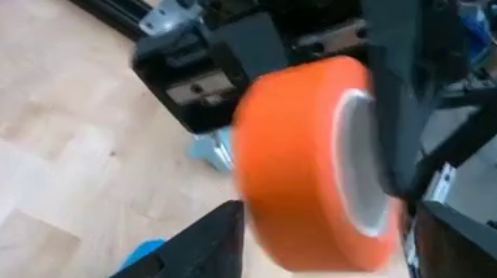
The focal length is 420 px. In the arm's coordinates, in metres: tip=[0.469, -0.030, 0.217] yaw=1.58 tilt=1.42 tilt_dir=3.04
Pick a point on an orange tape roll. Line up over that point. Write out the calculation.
Orange tape roll: pixel (323, 208)
Going straight down, the gripper lands at: (326, 213)
Error right in the picture ≈ -0.006 m
Error up in the picture ≈ -0.007 m
Picture right, in the arm's axes = (cos(yaw), sin(yaw)) = (cos(1.58), sin(1.58)) = (-0.009, 1.000)
Picture up, in the arm's axes = (-sin(yaw), cos(yaw)) = (-1.000, -0.009)
Move = error right * picture right + error up * picture up = -0.006 * (-0.009, 1.000) + (-0.007) * (-1.000, -0.009) = (0.007, -0.006) m
Target = tip + move = (0.469, -0.030) + (0.007, -0.006) = (0.476, -0.036) m
Distance to move = sqrt(0.007^2 + (-0.006)^2) = 0.009 m
Lined up before the move (within 0.02 m)? 0.009 < 0.02, so yes
